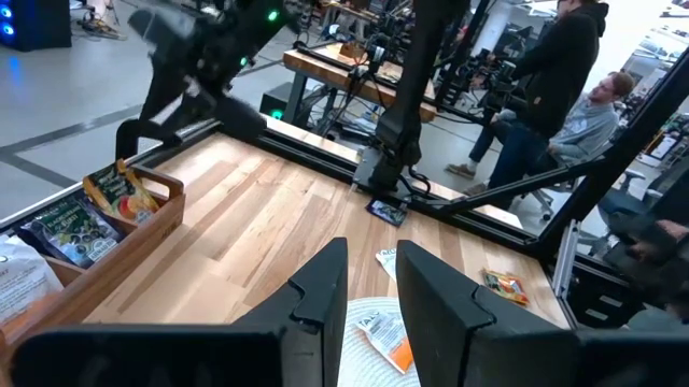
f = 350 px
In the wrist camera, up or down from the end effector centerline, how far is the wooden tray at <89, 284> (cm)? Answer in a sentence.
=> The wooden tray at <89, 284> is 12.7 cm down.
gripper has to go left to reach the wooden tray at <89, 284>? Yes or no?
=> Yes.
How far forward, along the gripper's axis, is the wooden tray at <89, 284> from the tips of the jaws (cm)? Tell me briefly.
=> Roughly 17.1 cm.
